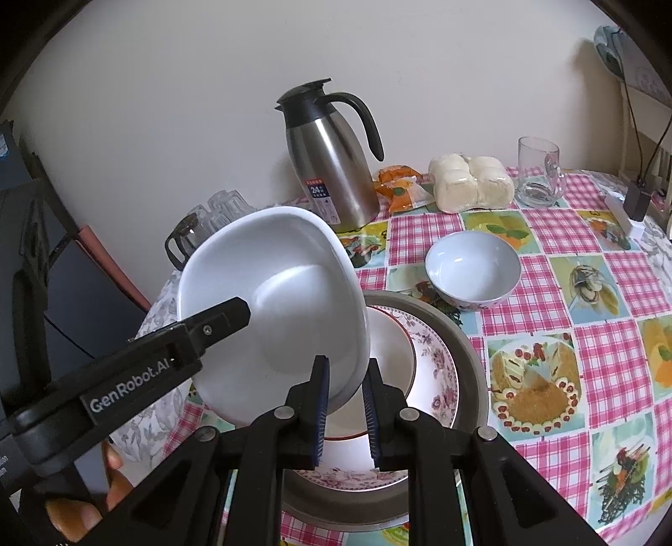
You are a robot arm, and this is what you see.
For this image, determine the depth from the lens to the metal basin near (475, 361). Close to 19.4 cm.
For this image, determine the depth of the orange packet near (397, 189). Close to 42.7 cm.
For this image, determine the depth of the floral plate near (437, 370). Close to 21.6 cm.
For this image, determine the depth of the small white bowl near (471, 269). Close to 29.8 cm.
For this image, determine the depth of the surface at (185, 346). Close to 7.6 cm.
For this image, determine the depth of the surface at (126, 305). Close to 109.0 cm.
